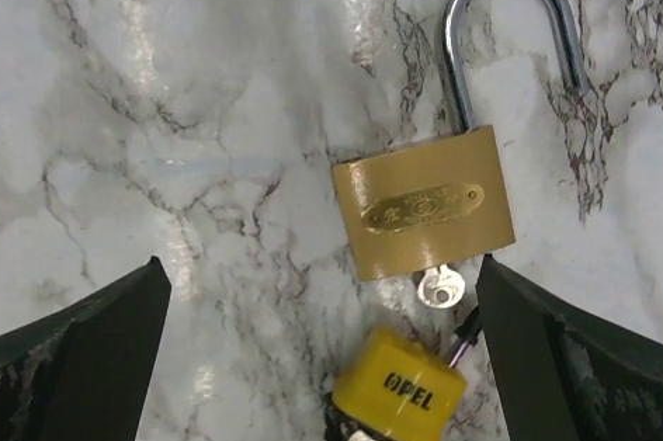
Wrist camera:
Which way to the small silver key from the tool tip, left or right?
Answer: Right.
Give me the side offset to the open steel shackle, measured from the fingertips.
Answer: Right by 0.052 metres.
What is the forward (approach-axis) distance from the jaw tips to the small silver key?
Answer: 0.045 metres.
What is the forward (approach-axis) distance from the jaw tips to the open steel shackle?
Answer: 0.108 metres.
